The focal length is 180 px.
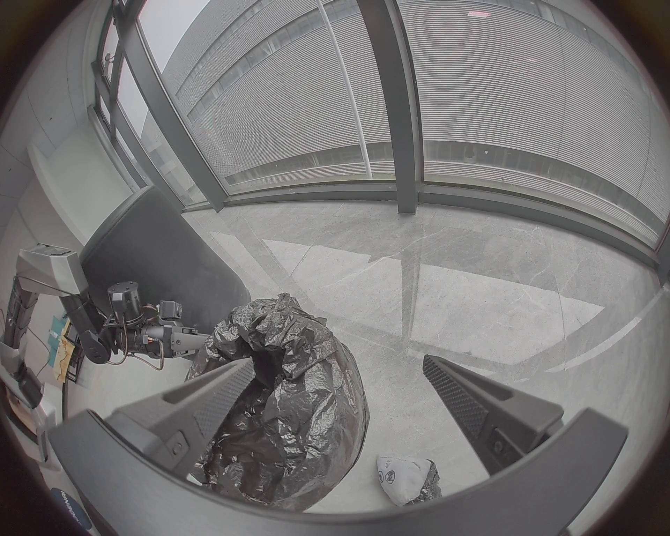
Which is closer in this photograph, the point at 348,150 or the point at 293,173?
the point at 348,150

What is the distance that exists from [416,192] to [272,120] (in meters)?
0.714

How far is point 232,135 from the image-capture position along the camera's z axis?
80.9 cm

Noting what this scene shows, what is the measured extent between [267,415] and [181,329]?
0.235m

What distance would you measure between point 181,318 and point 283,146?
2.786 ft

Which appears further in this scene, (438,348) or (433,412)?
(438,348)

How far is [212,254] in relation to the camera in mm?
440

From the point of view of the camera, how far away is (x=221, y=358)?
0.638 ft

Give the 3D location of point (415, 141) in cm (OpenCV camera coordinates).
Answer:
(23.5, -37.4, 43.5)

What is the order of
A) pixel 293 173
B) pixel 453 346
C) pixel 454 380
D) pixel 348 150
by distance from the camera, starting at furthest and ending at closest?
1. pixel 293 173
2. pixel 348 150
3. pixel 453 346
4. pixel 454 380

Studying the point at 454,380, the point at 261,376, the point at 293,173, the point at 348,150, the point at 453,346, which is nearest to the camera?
the point at 454,380

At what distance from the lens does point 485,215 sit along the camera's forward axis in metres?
0.491

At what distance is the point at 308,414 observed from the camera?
11.1 cm

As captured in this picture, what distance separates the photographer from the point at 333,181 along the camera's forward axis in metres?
0.834

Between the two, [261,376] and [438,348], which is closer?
[261,376]

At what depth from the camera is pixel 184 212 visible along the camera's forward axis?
2.041 metres

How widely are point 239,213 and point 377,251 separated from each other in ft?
3.402

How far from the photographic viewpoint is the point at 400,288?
0.438 metres

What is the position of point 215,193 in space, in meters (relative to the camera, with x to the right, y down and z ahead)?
(-0.981, -0.623, 1.251)

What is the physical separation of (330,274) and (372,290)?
0.138 m

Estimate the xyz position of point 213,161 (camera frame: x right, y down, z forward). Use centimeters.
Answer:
(-90.8, -80.0, 105.9)

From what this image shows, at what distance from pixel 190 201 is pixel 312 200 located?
2057 millimetres

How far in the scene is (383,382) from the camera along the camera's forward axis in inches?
12.61
